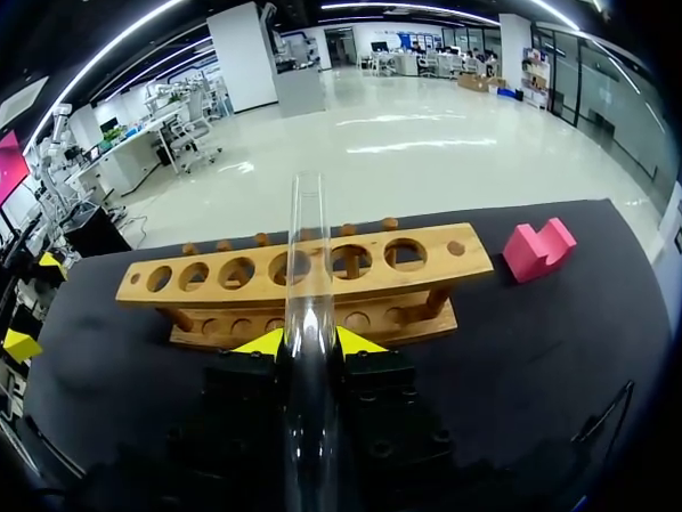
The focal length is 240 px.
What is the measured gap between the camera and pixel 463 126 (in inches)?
96.64

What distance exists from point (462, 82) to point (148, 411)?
20.960ft

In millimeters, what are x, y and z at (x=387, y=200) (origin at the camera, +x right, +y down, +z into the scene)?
(318, -376, 1593)

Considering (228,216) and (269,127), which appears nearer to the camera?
(228,216)

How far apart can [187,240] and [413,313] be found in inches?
69.80

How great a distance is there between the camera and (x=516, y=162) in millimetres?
1858

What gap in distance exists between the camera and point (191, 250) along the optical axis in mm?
153

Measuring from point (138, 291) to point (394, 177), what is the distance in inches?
72.84

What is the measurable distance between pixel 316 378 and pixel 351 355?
0.060ft

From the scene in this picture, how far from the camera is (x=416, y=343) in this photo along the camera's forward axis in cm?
16.6

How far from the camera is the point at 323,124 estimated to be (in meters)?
2.706

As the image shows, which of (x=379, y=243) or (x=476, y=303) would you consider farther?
(x=476, y=303)

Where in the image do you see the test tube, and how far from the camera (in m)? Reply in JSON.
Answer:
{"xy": [307, 241], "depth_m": 0.115}

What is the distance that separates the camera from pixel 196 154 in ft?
8.015

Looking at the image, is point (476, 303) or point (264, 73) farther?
point (264, 73)

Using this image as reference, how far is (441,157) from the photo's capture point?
194.1cm

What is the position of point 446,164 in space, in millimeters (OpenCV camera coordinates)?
(938, -775, 1856)

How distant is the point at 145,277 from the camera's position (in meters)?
0.122

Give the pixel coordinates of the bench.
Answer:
[537, 332]

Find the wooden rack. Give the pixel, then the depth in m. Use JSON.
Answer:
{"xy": [432, 265], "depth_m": 0.113}
